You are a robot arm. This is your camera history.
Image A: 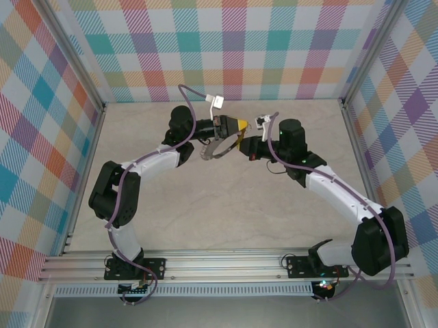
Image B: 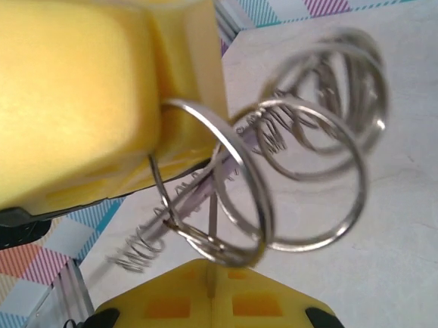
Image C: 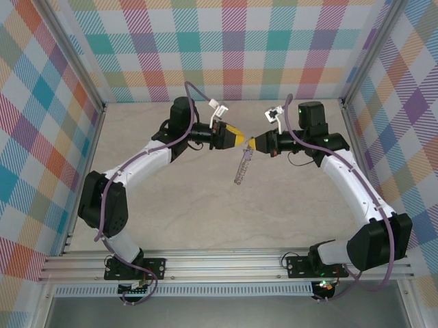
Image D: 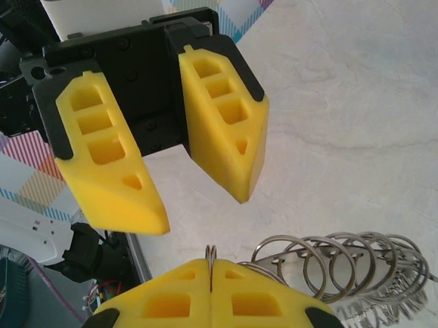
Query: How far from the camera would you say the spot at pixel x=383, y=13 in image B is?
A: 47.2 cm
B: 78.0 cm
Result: A: 47.2 cm
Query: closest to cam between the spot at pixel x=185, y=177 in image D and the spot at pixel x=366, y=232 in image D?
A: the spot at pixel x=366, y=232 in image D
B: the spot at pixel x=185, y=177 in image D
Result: A: the spot at pixel x=366, y=232 in image D
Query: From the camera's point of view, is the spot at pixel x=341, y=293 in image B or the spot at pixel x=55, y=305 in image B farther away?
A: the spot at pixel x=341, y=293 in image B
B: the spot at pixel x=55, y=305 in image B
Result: B: the spot at pixel x=55, y=305 in image B
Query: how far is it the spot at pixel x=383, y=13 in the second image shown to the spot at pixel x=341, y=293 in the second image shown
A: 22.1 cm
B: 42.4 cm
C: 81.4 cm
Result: B: 42.4 cm
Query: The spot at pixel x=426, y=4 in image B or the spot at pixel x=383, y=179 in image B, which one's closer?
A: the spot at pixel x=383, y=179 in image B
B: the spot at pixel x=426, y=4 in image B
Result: A: the spot at pixel x=383, y=179 in image B
